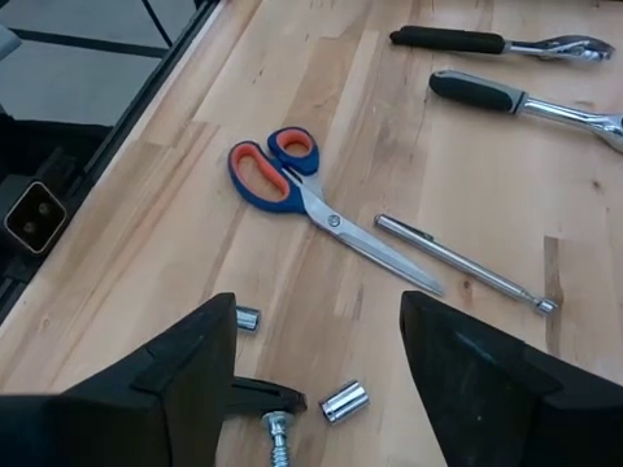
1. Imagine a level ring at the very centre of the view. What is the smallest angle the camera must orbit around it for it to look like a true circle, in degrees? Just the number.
33
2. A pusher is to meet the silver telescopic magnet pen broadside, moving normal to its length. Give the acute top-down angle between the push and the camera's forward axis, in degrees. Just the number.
37
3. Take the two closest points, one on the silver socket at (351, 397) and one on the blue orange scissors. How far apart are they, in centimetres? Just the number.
8.2
